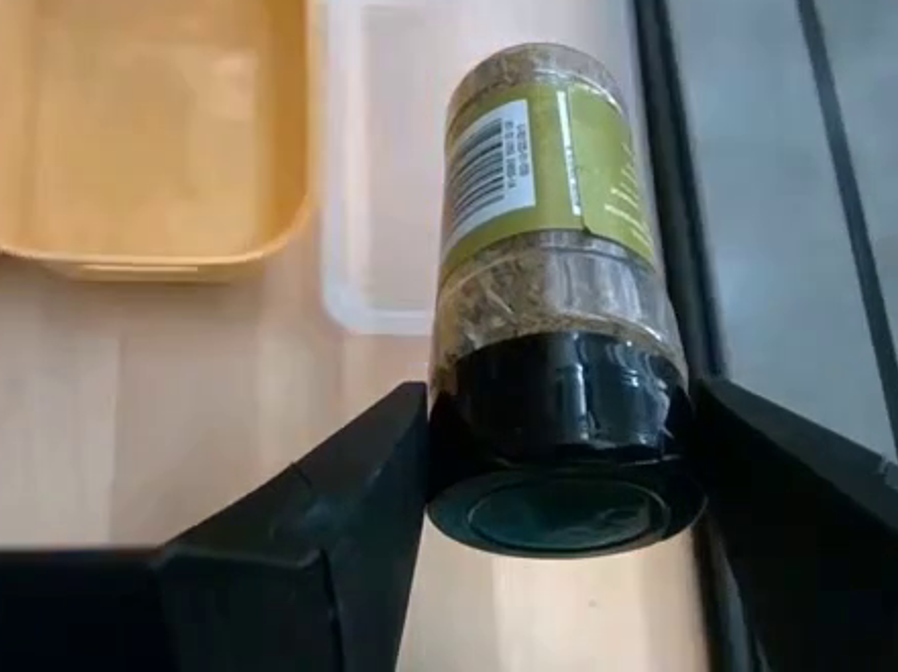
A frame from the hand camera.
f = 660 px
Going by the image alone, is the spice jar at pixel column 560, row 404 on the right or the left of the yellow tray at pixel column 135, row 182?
Right.
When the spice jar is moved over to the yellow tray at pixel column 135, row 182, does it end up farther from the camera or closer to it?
Farther.
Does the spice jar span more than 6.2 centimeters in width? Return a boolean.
False
